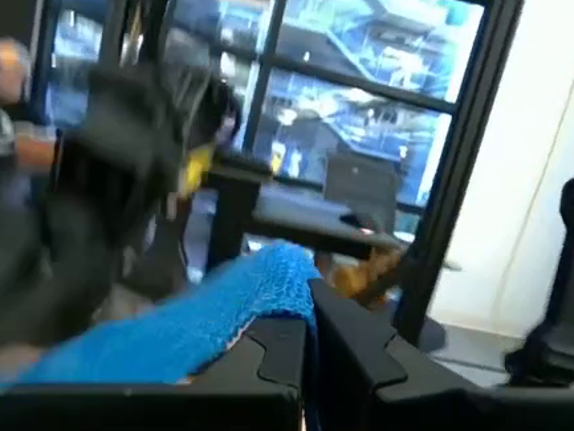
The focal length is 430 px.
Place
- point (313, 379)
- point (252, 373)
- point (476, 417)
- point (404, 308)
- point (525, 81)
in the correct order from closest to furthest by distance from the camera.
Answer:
point (476, 417) < point (252, 373) < point (313, 379) < point (404, 308) < point (525, 81)

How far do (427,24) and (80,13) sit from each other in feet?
8.479

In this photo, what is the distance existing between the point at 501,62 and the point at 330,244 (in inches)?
20.43

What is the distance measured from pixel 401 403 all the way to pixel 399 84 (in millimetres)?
3728

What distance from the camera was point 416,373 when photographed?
2.42 inches

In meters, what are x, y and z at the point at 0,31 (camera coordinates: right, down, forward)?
(-1.858, -1.197, 2.644)

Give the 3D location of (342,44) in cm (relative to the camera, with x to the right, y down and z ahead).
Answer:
(42.8, -133.9, 341.8)

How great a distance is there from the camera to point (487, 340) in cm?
321.7

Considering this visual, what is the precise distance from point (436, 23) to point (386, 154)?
42.77 inches

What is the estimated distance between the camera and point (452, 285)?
3041 millimetres

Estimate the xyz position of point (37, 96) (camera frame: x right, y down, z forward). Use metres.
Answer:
(-1.687, -0.808, 2.778)

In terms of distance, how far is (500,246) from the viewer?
116.75 inches

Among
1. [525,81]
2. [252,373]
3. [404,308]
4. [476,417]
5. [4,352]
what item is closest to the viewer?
[476,417]

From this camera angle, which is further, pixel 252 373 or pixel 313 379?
pixel 313 379

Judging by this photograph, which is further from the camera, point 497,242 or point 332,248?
point 497,242

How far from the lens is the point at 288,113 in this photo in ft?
11.289

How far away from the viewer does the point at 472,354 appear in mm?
2852

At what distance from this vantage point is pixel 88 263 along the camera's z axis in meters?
0.213

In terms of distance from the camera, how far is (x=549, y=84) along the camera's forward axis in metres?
2.729

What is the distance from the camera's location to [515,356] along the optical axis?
2.341 feet

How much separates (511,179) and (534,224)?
351mm

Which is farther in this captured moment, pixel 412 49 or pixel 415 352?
pixel 412 49

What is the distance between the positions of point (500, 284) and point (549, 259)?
0.348m
